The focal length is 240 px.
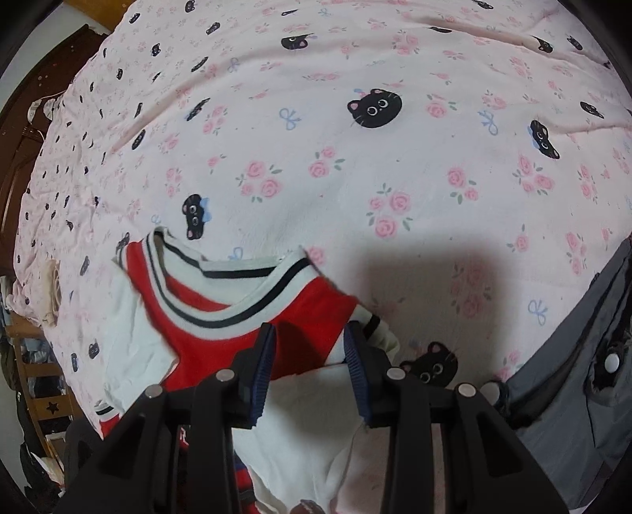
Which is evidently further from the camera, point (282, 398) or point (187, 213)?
point (187, 213)

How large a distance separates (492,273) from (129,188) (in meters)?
0.320

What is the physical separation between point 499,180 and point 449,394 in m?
0.110

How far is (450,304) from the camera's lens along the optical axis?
97mm

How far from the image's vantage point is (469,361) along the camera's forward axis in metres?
0.090

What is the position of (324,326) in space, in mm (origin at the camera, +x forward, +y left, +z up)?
(112, -6, -29)

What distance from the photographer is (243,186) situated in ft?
0.445

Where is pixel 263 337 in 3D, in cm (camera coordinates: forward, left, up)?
(10.0, 2.1, -3.1)

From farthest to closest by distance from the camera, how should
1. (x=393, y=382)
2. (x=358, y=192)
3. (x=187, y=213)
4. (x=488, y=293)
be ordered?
(x=187, y=213), (x=358, y=192), (x=488, y=293), (x=393, y=382)

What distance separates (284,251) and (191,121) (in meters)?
0.156

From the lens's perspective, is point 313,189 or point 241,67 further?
point 241,67

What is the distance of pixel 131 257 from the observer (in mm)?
169

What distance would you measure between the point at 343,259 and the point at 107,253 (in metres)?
0.247

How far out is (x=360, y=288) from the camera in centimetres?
11.1

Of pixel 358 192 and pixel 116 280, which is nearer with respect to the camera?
pixel 358 192

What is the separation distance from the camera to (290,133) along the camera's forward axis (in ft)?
0.424

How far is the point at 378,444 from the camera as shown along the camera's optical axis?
0.097 m

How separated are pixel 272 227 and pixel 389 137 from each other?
83 mm

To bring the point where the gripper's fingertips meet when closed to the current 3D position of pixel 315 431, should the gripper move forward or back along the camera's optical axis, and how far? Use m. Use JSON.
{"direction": "back", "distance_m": 0.027}

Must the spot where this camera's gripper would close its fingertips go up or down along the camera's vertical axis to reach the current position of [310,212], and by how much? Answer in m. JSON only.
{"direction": "up", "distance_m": 0.063}

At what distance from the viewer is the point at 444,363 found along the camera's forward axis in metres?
0.095

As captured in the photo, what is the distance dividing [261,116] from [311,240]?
0.094 metres

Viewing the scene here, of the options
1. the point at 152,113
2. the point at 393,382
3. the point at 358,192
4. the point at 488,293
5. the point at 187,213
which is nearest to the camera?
the point at 393,382

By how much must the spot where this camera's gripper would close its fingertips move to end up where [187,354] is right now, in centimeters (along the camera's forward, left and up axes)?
(0.3, 8.0, -2.0)

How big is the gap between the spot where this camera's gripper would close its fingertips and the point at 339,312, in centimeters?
2.6

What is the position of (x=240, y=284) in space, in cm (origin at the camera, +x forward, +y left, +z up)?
(12.8, 3.9, -1.1)

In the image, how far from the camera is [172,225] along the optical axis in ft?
0.517
